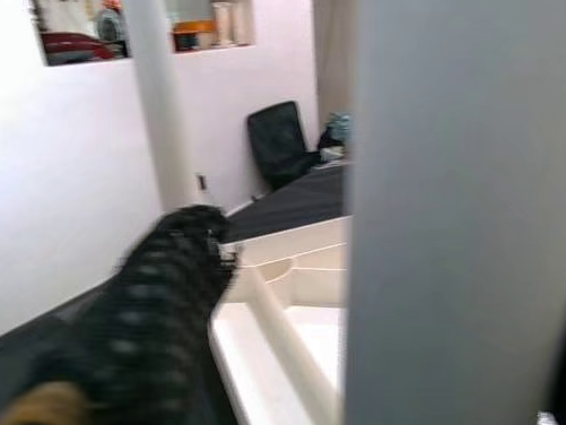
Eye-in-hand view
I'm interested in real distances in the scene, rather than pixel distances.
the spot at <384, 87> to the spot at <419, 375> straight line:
3.9 centimetres
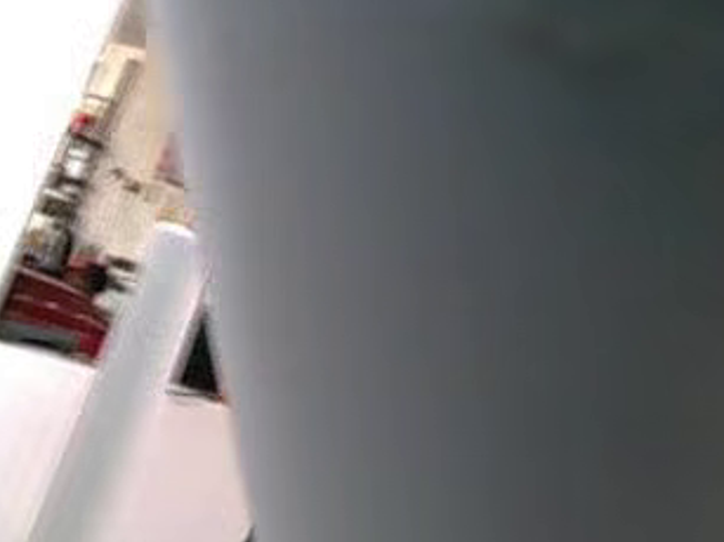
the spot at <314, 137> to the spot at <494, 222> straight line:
1.0 centimetres
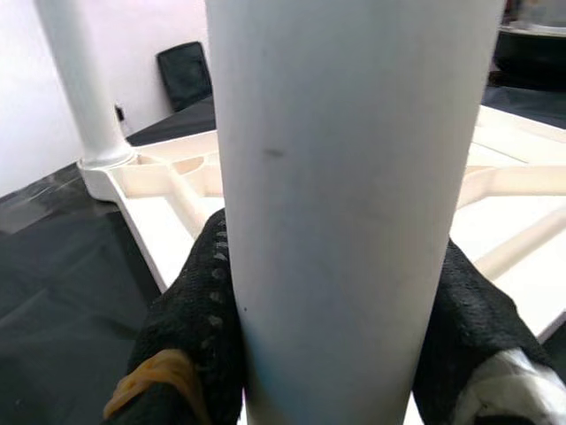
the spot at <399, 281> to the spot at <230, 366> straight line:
3.0 centimetres
